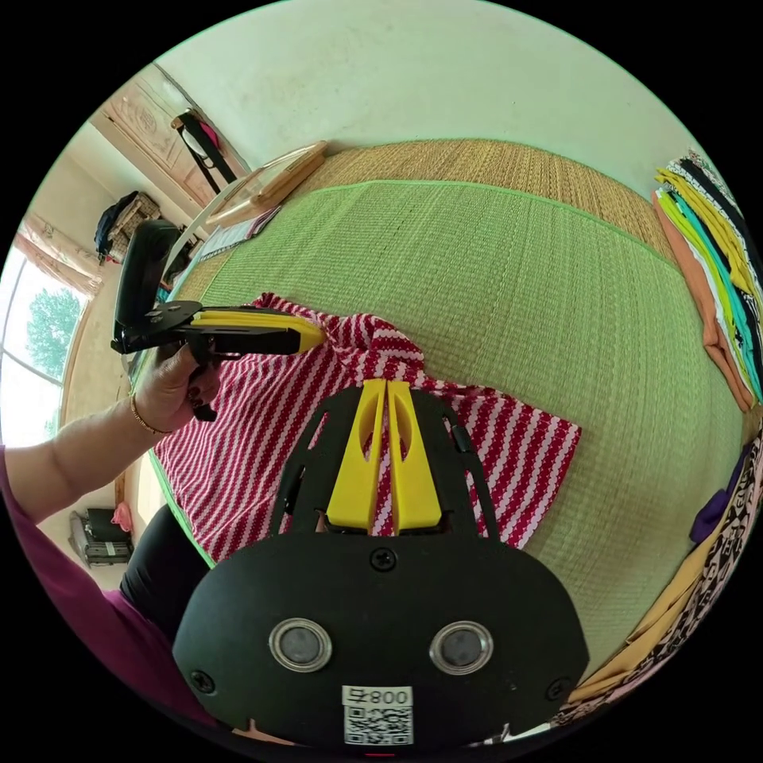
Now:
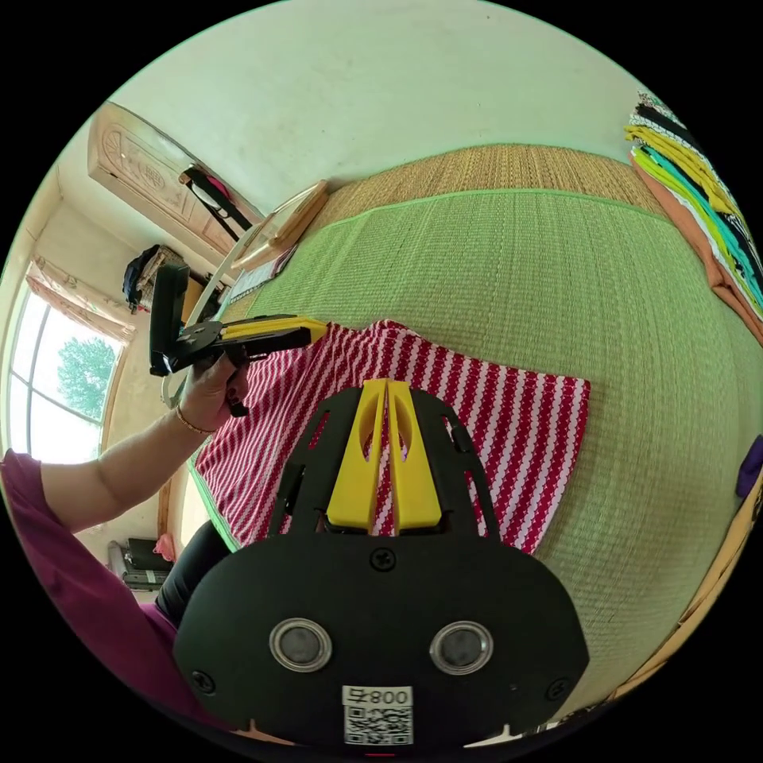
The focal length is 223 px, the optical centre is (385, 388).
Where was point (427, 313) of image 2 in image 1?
[420, 311]
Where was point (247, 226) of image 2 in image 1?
[231, 179]
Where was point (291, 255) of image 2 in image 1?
[272, 216]
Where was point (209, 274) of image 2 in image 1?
[183, 226]
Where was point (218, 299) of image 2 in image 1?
[189, 253]
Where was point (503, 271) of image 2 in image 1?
[508, 281]
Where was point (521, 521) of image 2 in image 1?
hidden
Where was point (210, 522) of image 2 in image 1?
[168, 510]
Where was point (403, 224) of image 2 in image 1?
[404, 204]
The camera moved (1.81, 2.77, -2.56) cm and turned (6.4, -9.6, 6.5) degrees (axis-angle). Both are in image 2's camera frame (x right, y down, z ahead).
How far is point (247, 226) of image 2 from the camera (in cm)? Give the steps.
Same point in image 1: (231, 179)
Lens distortion: too large to triangulate
Depth ≈ 81.2 cm
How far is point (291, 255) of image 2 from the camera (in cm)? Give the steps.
Same point in image 1: (272, 216)
Lens distortion: too large to triangulate
Depth ≈ 55.3 cm
